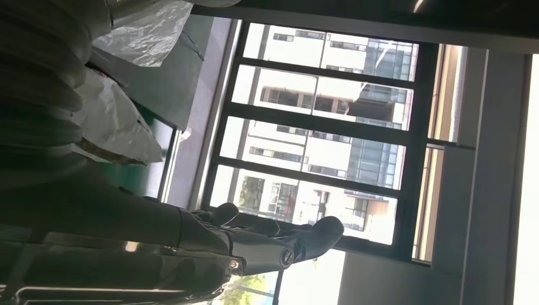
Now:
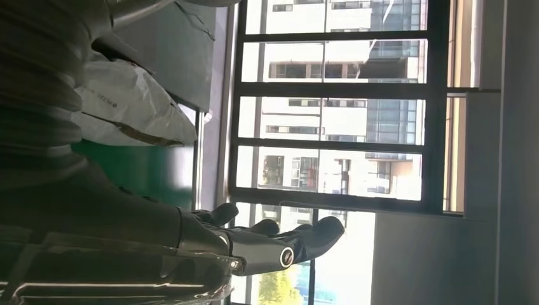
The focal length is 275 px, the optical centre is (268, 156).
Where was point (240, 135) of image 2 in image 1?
[222, 153]
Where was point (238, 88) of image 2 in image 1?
[227, 107]
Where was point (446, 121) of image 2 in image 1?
[424, 169]
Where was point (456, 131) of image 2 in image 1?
[432, 180]
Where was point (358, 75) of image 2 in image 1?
[346, 112]
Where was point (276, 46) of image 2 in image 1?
[272, 72]
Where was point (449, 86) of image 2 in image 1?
[429, 136]
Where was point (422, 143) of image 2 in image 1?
[399, 187]
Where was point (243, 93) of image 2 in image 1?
[231, 112]
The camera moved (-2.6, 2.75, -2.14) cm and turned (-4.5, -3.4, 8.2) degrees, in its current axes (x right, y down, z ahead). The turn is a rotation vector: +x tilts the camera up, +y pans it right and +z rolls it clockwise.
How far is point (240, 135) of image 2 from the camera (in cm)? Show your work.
In image 1: (222, 153)
Lens distortion: small
With the camera's turn undone = (222, 153) rotated by (4.5, 3.4, -8.2) degrees = (237, 137)
Disparity in x = 237 − 240 = -3 px, too small to triangulate
Estimated depth ≈ 274.1 cm
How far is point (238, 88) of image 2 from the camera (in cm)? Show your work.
In image 1: (227, 107)
Lens distortion: small
With the camera's turn undone = (227, 107) rotated by (4.5, 3.4, -8.2) degrees = (235, 90)
Disparity in x = 235 − 238 = -3 px, too small to triangulate
Estimated depth ≈ 277.3 cm
